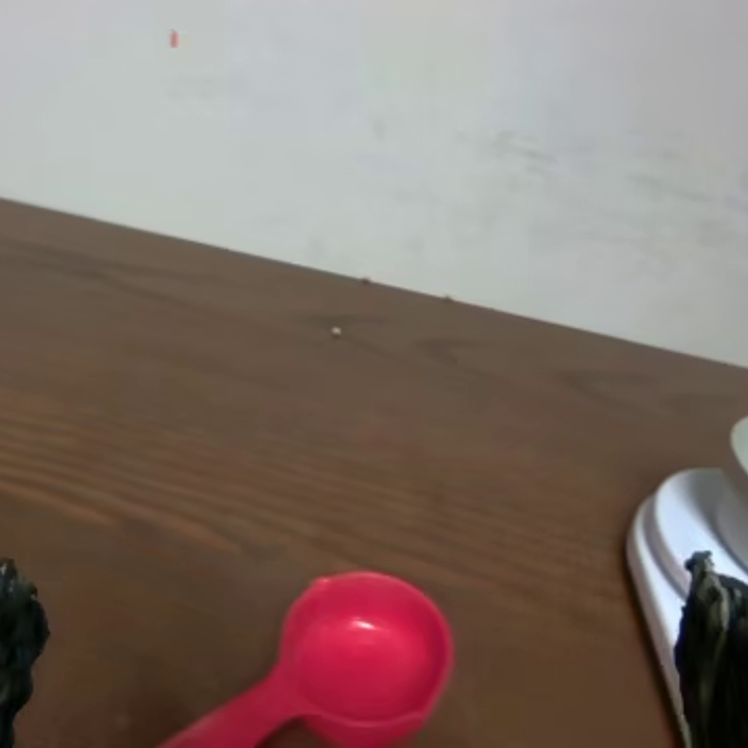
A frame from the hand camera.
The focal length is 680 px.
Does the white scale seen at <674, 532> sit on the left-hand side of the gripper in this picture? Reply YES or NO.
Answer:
NO
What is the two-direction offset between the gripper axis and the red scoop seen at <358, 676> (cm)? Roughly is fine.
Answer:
left 0cm, then down 15cm
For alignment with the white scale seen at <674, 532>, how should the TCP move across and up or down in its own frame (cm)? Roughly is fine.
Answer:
right 15cm, then down 15cm
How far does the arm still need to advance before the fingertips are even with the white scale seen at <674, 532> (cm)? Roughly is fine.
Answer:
20cm
